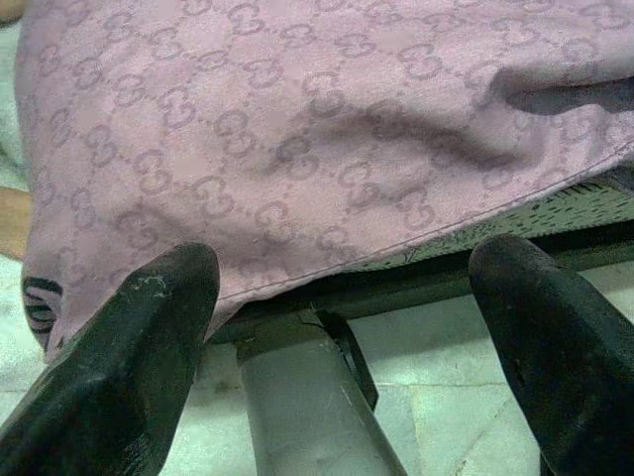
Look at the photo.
what depth is the spot at pixel (426, 213) at
Measure in centimetres. Roughly is fine. Spell it out. sixteen centimetres
Report the point-to-point distance between the spot at pixel (426, 213) and the spot at pixel (120, 129). Measure in centimetres. Roughly is fine. Spell it out. twelve centimetres
What distance is there between the spot at pixel (438, 202) and the spot at pixel (175, 91)? Measure in centimetres. Roughly is fine. Spell it out. eleven centimetres
How far off is the spot at pixel (87, 156) from whoever took this picture? Measure in centimetres. Roughly is fine. Spell it out. sixteen centimetres
Distance of the spot at pixel (220, 106) relative to the spot at pixel (468, 123)? Measure in centimetres. Roughly is fine. Spell it out. nine centimetres
What's the depth to the spot at pixel (438, 202)? Measure in centimetres. Roughly is fine. Spell it out. sixteen centimetres
What's the distance to the spot at pixel (175, 91) from the camera position? Measure in centimetres. Roughly is fine. Spell it out. fifteen centimetres
